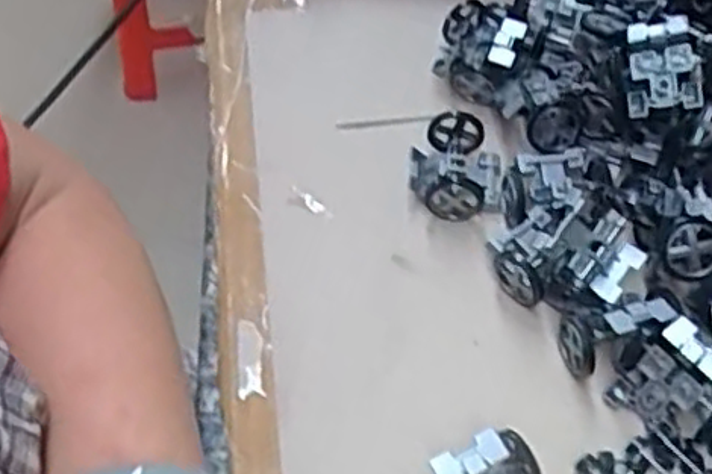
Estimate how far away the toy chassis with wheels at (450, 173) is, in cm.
44.2
